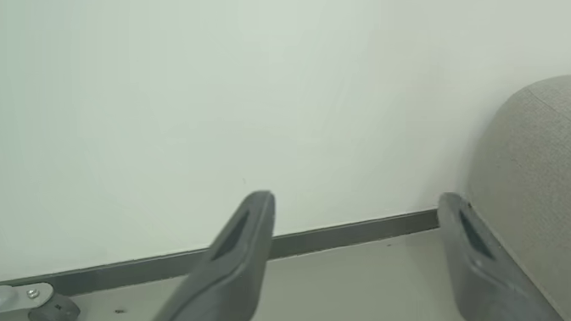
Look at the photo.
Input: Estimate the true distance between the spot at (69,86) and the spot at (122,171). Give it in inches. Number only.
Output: 5.1
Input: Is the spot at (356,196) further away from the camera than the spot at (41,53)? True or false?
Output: true
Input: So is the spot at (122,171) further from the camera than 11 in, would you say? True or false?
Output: true
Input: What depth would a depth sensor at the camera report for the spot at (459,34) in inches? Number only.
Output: 22.9
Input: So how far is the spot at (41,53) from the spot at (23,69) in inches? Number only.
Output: 1.1
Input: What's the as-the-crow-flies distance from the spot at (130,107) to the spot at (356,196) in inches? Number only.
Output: 14.7
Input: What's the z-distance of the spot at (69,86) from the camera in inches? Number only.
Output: 21.2
